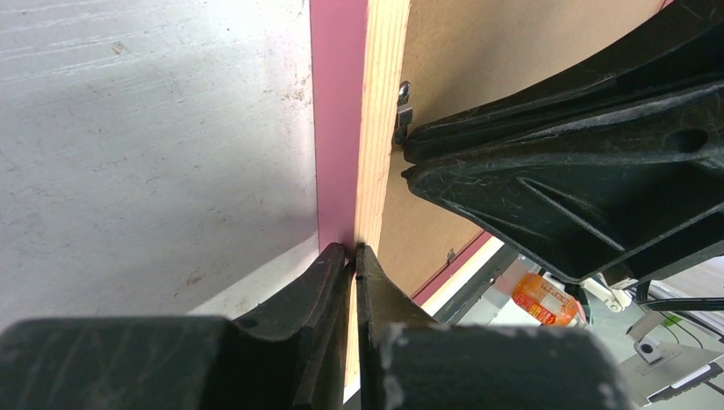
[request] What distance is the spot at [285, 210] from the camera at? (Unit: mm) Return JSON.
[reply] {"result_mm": 134}
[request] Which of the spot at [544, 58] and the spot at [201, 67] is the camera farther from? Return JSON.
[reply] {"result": "spot at [544, 58]"}
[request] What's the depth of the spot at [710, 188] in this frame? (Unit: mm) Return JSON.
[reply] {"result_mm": 115}
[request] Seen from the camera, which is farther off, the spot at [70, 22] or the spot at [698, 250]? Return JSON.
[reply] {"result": "spot at [698, 250]"}
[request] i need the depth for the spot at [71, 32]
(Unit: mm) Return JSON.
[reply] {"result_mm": 65}
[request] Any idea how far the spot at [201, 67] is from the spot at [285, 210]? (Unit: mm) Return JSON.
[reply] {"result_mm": 60}
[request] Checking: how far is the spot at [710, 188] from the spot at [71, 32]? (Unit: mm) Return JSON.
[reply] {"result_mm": 167}
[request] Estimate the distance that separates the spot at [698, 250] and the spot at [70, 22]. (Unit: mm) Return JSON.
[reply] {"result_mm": 186}
